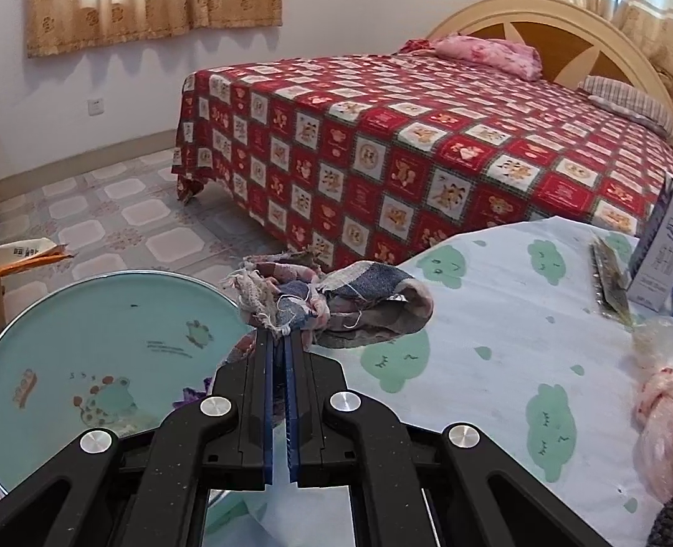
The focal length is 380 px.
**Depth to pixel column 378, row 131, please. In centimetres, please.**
around 72.1 centimetres

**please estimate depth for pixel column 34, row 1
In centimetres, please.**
around 99.6 centimetres

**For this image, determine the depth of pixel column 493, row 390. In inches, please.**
around 9.0 inches

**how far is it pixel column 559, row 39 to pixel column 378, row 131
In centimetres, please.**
around 206.8 centimetres

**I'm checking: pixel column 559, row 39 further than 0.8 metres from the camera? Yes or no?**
yes

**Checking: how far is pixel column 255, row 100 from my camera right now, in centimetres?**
around 96.2 centimetres

